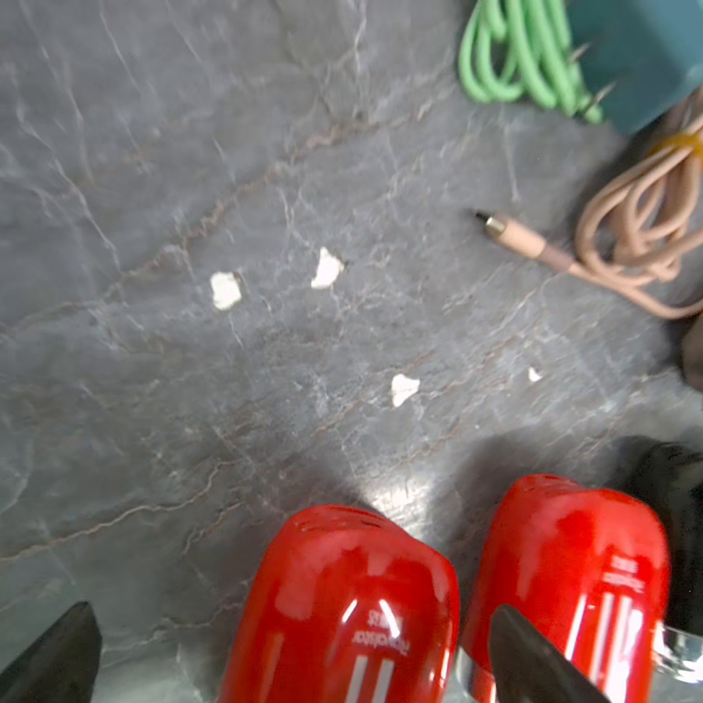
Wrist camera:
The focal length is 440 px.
Q: whats the distance to the red shaver at (337, 606) from the gripper fingers
I need it in mm.
A: 11 mm
